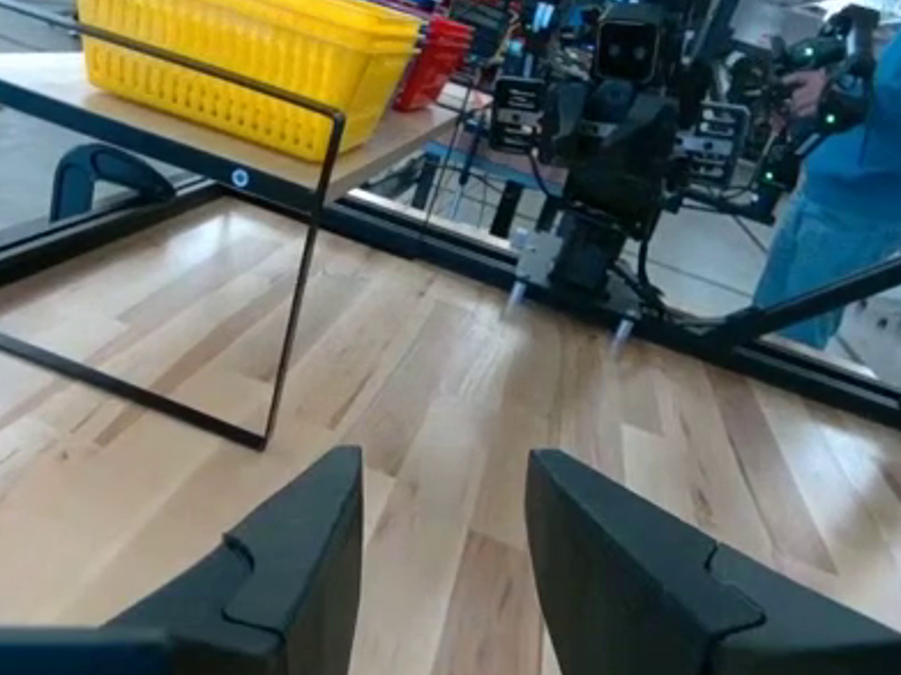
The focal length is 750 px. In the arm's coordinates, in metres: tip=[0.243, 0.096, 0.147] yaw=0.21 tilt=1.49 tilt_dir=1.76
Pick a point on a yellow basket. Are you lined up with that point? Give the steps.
Yellow basket: pixel (187, 1)
Going straight down, the gripper lands: below the picture
Gap right in the picture ≈ -0.115 m
Gap up in the picture ≈ 0.274 m
Picture right, in the arm's axes = (cos(yaw), sin(yaw)) = (cos(0.21), sin(0.21)) = (0.978, 0.208)
Picture up, in the arm's axes = (-sin(yaw), cos(yaw)) = (-0.208, 0.978)
Move = gap right * picture right + gap up * picture up = -0.115 * (0.978, 0.208) + 0.274 * (-0.208, 0.978) = (-0.169, 0.244) m
New position = tip + move = (0.243, 0.096) + (-0.169, 0.244) = (0.074, 0.340) m
Length of the move = sqrt((-0.169)^2 + 0.244^2) = 0.297 m
Lined up (within 0.02 m)? 0.297 >= 0.02, so no
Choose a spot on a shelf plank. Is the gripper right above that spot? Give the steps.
Shelf plank: pixel (49, 74)
Going straight down, the gripper lands: below the picture
Gap right in the picture ≈ -0.180 m
Gap up in the picture ≈ 0.294 m
Picture right, in the arm's axes = (cos(yaw), sin(yaw)) = (cos(0.21), sin(0.21)) = (0.978, 0.208)
Picture up, in the arm's axes = (-sin(yaw), cos(yaw)) = (-0.208, 0.978)
Move = gap right * picture right + gap up * picture up = -0.180 * (0.978, 0.208) + 0.294 * (-0.208, 0.978) = (-0.237, 0.250) m
New position = tip + move = (0.243, 0.096) + (-0.237, 0.250) = (0.006, 0.346) m
Length of the move = sqrt((-0.237)^2 + 0.250^2) = 0.344 m
Lined up (within 0.02 m)? 0.344 >= 0.02, so no
